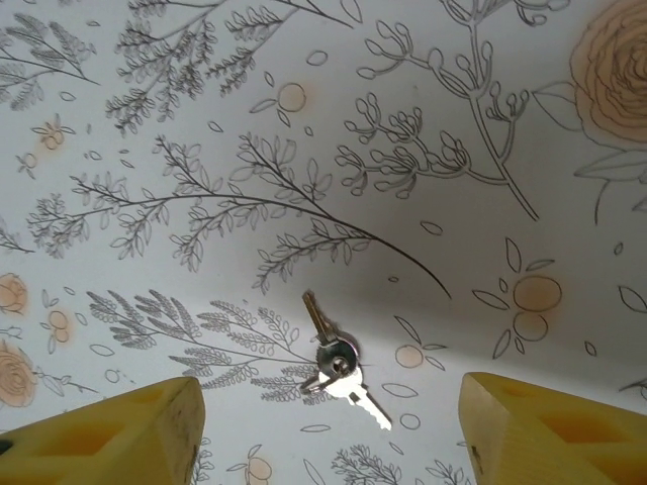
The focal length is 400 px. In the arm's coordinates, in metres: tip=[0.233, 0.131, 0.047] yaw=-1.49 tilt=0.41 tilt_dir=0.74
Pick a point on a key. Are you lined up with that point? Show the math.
Key: at (349, 386)
Spot straight below the gripper: (358, 338)
Error right in the picture: about -0.003 m
Error up in the picture: about -0.017 m
Picture right, in the arm's axes = (cos(yaw), sin(yaw)) = (cos(-1.49), sin(-1.49)) = (0.081, -0.997)
Picture up, in the arm's axes = (-sin(yaw), cos(yaw)) = (0.997, 0.081)
Move = error right * picture right + error up * picture up = -0.003 * (0.081, -0.997) + (-0.017) * (0.997, 0.081) = (-0.017, 0.002) m
New position = tip + move = (0.233, 0.131) + (-0.017, 0.002) = (0.216, 0.133) m
Length of the move = sqrt((-0.017)^2 + 0.002^2) = 0.017 m
Lined up (within 0.02 m)? 0.017 < 0.02, so yes
